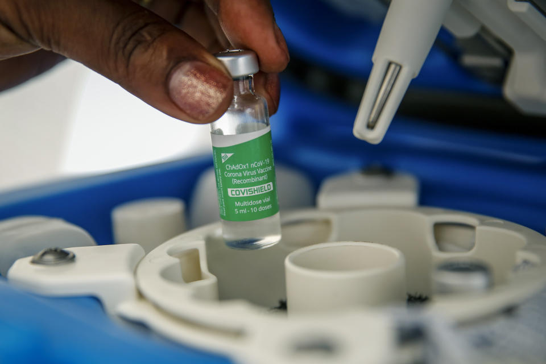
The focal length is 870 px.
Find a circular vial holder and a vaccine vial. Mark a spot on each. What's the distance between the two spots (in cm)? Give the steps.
Circular vial holder: pixel (343, 277), depth: about 21.9 cm
Vaccine vial: pixel (244, 161), depth: about 24.9 cm
Difference across the image: about 4.0 cm
Depth difference = 24.9 - 21.9 = 3.0 cm
Straight-line distance = sqrt(difference across the image^2 + depth difference^2) = sqrt(4.0^2 + 3.0^2) = 5.0 cm
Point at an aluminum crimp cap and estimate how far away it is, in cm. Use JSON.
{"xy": [239, 62], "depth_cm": 24.5}
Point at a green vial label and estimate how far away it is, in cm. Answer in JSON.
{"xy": [245, 175], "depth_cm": 25.0}
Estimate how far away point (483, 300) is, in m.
0.20
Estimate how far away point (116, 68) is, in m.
0.25
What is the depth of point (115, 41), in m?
0.24
